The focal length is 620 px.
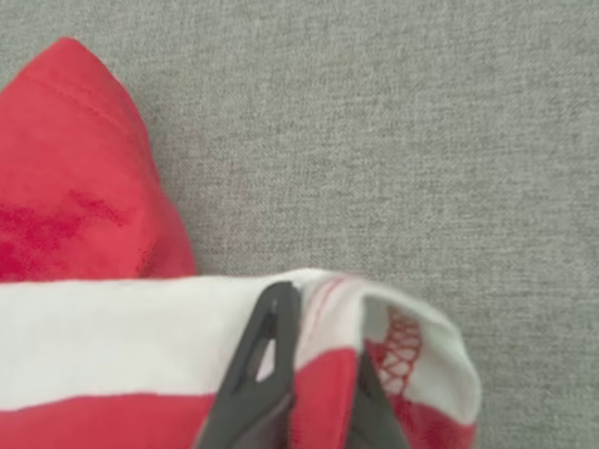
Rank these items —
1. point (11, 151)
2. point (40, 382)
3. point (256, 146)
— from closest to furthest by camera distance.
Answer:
1. point (40, 382)
2. point (11, 151)
3. point (256, 146)

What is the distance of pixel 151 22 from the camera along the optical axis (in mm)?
206

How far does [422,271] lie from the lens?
0.484ft

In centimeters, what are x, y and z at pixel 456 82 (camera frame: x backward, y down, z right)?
(-16.4, -3.7, 4.1)

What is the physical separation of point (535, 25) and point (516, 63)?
0.012 meters

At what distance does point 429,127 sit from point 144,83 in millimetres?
91

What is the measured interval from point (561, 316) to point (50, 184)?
0.121 m

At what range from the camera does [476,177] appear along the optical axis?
0.152 metres

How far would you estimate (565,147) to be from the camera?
149 millimetres

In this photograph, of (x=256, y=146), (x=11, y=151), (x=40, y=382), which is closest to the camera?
(x=40, y=382)

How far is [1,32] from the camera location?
229 mm

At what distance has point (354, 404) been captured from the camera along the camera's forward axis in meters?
0.076

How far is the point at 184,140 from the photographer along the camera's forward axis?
18.2cm

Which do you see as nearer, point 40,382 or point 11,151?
point 40,382

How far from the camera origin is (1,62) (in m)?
0.222

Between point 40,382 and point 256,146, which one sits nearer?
point 40,382

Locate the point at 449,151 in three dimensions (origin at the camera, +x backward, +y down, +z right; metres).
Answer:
(-0.157, -0.018, 0.037)

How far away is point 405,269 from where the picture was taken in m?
0.149

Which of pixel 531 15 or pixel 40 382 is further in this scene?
pixel 531 15

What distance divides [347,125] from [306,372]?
9.9cm

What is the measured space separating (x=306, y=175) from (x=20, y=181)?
0.072 m

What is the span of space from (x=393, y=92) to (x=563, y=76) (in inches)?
1.64

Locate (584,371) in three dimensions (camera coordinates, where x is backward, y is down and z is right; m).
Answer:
(-0.130, 0.031, 0.059)
